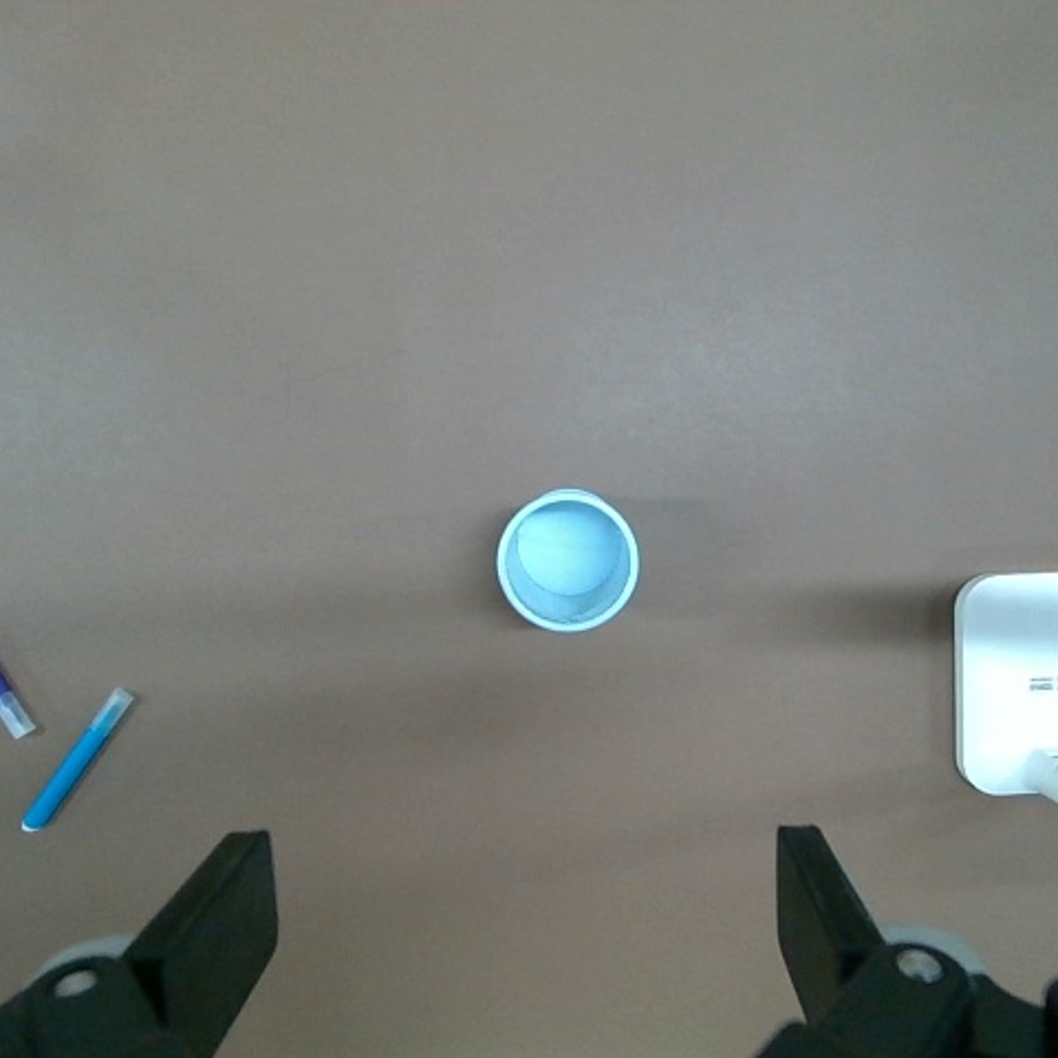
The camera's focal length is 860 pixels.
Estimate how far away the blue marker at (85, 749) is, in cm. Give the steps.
Physical size ≈ 13.7 cm
Edges: (27, 831), (127, 692)
Apparent size = √((127 - 27)² + (831 - 692)²) = 171 px
Distance from the camera = focal length × physical size / apparent size = 860 × 13.7 / 171 = 68.9 cm
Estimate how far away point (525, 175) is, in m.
0.615
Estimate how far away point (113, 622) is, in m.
0.654
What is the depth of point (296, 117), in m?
0.614
